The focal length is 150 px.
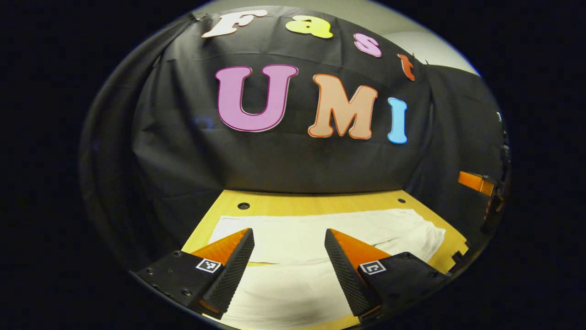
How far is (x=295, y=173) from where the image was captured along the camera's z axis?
60.3 centimetres

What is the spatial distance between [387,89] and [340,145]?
357 mm

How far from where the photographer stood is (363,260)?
0.072m

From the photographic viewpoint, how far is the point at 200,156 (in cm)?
49.1

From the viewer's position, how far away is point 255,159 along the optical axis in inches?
22.35

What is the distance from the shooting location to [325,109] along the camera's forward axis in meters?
0.485

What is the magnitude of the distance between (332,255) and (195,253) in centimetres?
11.0

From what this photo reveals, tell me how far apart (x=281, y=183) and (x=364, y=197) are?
0.412 m

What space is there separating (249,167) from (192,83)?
46.7 cm

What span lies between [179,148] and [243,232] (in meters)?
0.517

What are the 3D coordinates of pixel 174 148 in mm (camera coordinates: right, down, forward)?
(-450, -81, 419)

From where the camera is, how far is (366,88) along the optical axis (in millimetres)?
441

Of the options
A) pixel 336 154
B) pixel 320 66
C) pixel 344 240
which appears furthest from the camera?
pixel 336 154

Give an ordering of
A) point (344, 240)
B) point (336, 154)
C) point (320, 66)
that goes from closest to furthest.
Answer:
point (344, 240), point (320, 66), point (336, 154)

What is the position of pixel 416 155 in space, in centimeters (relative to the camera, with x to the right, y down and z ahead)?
(58.9, -6.4, 51.2)

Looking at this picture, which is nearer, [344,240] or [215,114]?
[344,240]

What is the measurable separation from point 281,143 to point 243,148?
6.02 inches

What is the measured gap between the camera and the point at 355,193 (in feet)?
2.177

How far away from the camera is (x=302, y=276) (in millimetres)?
251

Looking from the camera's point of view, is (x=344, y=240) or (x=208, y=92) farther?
(x=208, y=92)

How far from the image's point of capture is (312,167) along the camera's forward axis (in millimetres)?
594

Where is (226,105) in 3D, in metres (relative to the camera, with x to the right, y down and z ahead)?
(-0.241, -0.257, 0.450)
